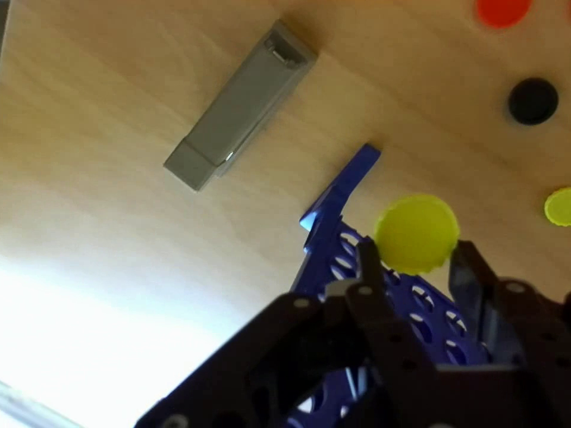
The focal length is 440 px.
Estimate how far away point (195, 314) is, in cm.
51.3
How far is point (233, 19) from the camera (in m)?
0.323
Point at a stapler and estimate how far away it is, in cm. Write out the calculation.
Pixel: (241, 108)
Opposite edges: (184, 183), (298, 37)
Apparent size = √((298 − 184)² + (183 − 37)²) = 185 px
Actual size ≈ 13.8 cm
Distance = focal length × actual size ÷ apparent size = 440 × 13.8 ÷ 185 = 32.8 cm
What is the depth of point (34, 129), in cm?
42.2
